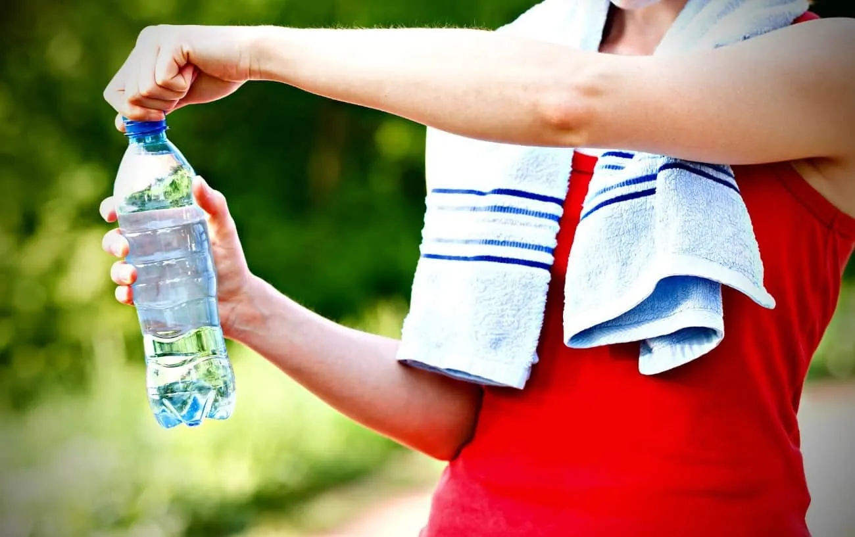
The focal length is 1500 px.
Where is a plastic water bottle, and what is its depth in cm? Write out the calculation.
Location: (173, 281)
Opposite edges: (145, 122), (196, 425)
Size in pixels = √((196 − 145)² + (425 − 122)²) = 307 px
True size ≈ 22.0 cm
Depth = focal length × true size ÷ size in pixels = 1500 × 22.0 ÷ 307 = 107.5 cm
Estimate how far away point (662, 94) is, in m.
0.821
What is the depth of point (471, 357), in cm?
96.0
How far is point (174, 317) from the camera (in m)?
1.092
